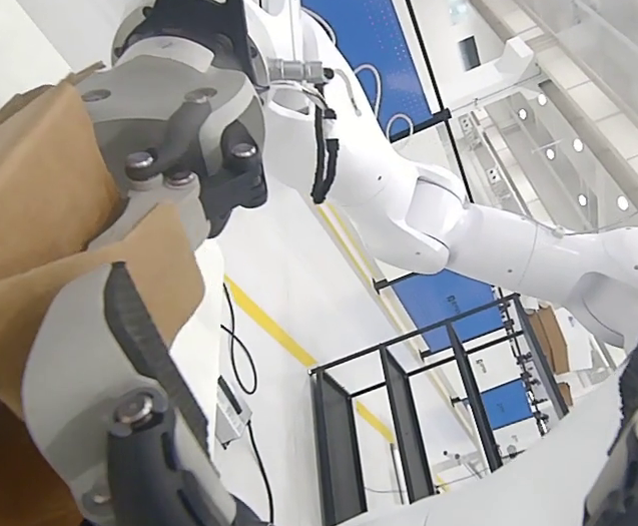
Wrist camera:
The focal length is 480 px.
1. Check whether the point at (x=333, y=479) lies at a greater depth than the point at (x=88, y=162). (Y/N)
Y
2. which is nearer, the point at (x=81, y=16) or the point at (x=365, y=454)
The point at (x=81, y=16)
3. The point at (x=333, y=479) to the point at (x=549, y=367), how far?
Roughly 1.05 metres
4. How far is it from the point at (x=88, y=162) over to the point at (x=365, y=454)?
Roughly 2.66 metres
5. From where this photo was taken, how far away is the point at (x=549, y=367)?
Roughly 1.91 metres
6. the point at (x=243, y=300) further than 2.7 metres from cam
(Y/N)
N
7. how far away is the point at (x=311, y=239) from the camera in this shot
Roughly 3.22 metres
